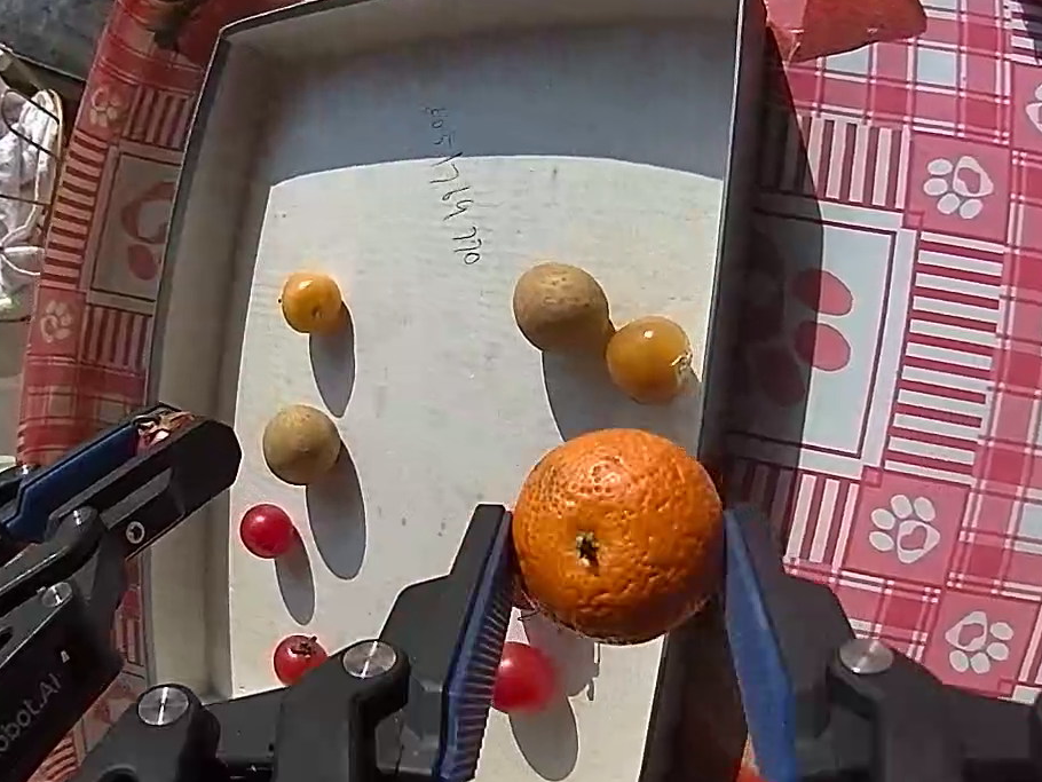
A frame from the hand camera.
Operator: Grasp planning: width of the orange seen at [615, 526], in mm? Number only.
Robot: 34
Operator: Can you tell me whether the red cherry tomato seen at [526, 676] or the orange seen at [615, 526] is closer to the camera?
Robot: orange
Operator: What is the Euclidean distance between the red cherry tomato seen at [526, 676] and the tray seen at [424, 137], in mm? Number only.
Robot: 175
Operator: Let me know the depth of the tray seen at [424, 137]. Answer in mm. Number only.
Robot: 227
